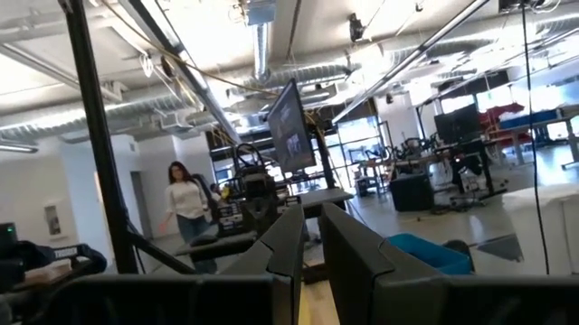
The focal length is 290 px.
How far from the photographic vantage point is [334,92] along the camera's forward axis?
547.5cm

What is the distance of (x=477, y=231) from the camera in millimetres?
3254

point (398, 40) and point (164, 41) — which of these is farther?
point (398, 40)

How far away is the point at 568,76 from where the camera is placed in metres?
4.950

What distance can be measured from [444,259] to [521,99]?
6141 millimetres

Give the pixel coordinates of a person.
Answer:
(185, 212)

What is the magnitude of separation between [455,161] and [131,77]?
5.077 meters

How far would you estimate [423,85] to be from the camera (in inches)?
216.12

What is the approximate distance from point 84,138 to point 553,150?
7.629 m

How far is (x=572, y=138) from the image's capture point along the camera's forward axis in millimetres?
4785

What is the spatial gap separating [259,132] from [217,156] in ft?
2.975

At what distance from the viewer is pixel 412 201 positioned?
15.259 feet

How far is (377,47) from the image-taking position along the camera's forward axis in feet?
14.888

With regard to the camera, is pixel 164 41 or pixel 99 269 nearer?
pixel 99 269

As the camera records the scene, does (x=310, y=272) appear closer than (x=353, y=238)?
No

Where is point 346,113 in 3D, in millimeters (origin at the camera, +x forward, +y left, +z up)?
(5662, -1156, 983)

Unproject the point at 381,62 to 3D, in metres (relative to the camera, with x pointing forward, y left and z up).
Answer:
(4.996, -1.611, 1.737)

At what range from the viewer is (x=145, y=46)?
11.336 ft
